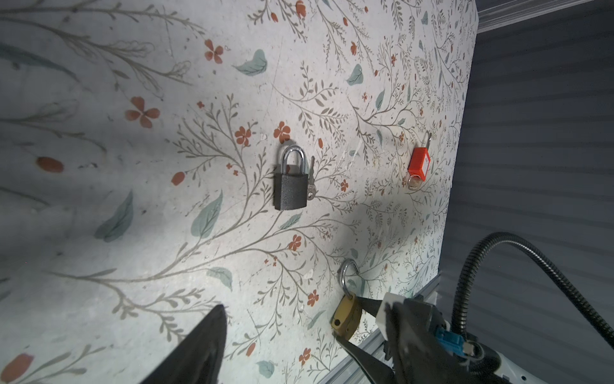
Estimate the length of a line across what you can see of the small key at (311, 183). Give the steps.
Actual size ≈ 4.0 cm
Opposite edges: (311, 199), (313, 156)
Size in the image = √((313 − 311)² + (199 − 156)²) = 43 px
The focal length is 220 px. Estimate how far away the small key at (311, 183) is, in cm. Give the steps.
Depth = focal length × actual size / size in the image = 220 × 4.0 / 43 = 20.5 cm
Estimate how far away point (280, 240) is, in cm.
19.4
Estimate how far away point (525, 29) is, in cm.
59.0
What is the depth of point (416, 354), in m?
0.070
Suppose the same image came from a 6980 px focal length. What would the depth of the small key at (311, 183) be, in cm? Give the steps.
Depth = focal length × actual size / size in the image = 6980 × 4.0 / 43 = 649.3 cm
